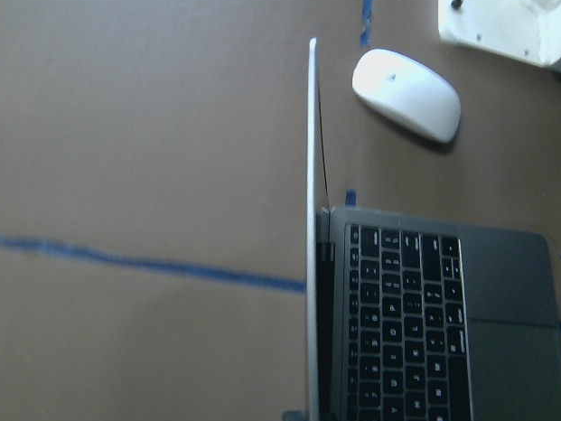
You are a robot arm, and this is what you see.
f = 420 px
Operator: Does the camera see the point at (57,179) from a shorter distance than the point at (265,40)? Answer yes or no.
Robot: yes
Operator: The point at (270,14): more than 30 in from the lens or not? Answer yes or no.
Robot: no
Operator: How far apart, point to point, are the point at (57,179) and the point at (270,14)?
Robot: approximately 9.4 in
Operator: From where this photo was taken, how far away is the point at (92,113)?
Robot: approximately 13.2 in
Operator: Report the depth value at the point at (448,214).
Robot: approximately 15.4 in
